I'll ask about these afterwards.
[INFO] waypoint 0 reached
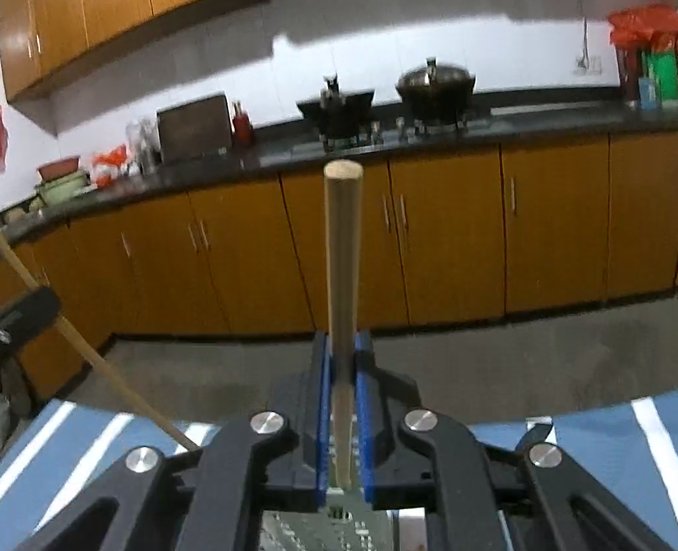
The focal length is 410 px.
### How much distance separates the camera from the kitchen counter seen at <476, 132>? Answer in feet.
It's 4.1 feet away.

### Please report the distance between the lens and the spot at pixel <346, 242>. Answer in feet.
0.3 feet, roughly.

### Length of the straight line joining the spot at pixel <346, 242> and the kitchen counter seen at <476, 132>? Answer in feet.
Roughly 4.4 feet.

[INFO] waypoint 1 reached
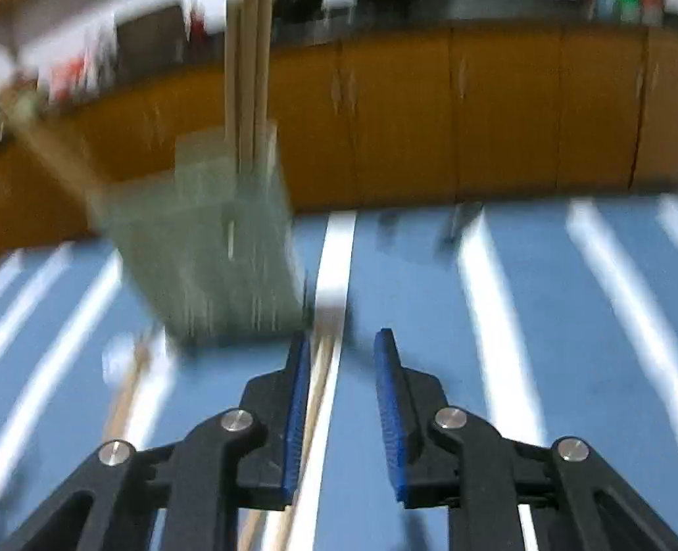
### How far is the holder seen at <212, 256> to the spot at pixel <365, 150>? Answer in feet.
Straight line: 4.2 feet.

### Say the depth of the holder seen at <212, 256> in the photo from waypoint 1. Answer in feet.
Its depth is about 0.9 feet.

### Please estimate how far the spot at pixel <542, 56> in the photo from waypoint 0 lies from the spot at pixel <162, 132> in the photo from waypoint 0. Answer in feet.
Straight line: 6.4 feet.

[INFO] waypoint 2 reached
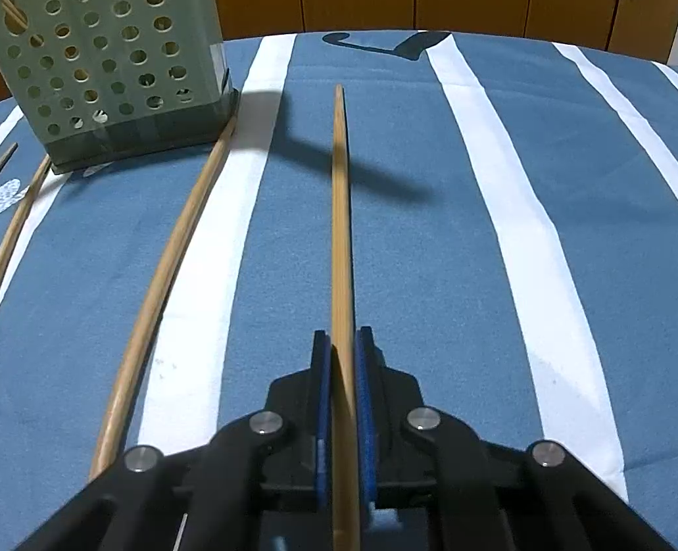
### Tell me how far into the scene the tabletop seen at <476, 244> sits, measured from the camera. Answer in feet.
I'd say 0.5 feet.

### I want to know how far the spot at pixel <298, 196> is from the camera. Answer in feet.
Around 0.6 feet.

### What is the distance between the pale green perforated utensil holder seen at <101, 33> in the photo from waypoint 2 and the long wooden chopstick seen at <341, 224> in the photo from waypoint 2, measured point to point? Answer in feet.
I'd say 0.5 feet.

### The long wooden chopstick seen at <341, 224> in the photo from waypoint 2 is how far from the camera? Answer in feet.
I'd say 0.6 feet.

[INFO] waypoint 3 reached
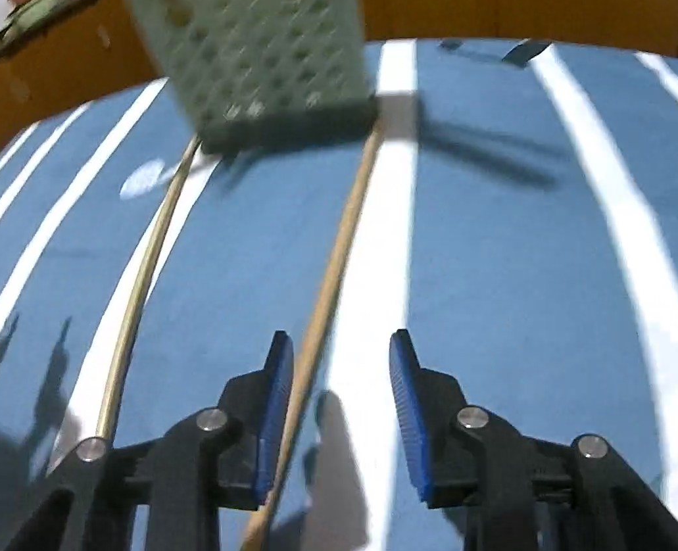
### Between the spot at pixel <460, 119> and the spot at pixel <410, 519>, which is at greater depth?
The spot at pixel <460, 119> is further away.

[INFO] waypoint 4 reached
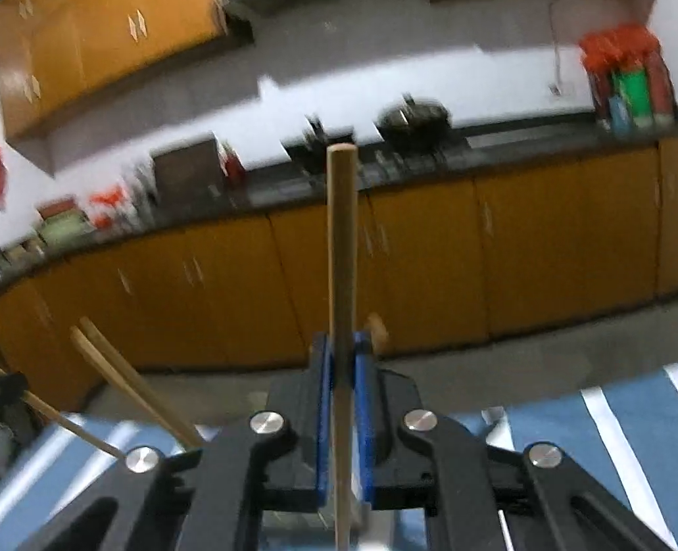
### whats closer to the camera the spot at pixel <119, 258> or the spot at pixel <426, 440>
That's the spot at pixel <426, 440>.

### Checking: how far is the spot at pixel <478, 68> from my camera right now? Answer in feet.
About 5.5 feet from the camera.

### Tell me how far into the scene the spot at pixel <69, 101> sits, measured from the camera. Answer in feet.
It's roughly 5.4 feet from the lens.

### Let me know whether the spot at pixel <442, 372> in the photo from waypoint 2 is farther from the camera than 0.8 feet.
no

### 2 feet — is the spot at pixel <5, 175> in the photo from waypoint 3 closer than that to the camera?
yes

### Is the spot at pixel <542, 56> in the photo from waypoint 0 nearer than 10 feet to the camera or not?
yes

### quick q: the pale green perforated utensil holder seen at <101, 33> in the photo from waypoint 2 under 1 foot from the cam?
yes

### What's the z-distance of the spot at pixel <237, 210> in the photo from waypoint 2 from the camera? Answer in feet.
Estimated at 0.6 feet.

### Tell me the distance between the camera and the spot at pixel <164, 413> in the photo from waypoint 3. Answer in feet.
Roughly 0.5 feet.

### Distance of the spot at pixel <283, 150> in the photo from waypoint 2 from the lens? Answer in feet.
Roughly 0.7 feet from the viewpoint.

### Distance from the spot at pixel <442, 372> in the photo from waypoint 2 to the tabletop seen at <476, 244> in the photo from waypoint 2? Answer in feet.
0.2 feet

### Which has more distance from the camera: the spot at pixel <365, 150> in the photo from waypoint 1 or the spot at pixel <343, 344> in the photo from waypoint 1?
Looks like the spot at pixel <365, 150> in the photo from waypoint 1.

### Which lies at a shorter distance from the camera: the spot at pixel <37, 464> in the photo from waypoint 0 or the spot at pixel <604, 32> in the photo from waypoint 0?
Pretty sure it's the spot at pixel <37, 464> in the photo from waypoint 0.

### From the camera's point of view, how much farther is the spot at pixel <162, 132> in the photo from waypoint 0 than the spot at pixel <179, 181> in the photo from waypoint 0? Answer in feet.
by 1.3 feet

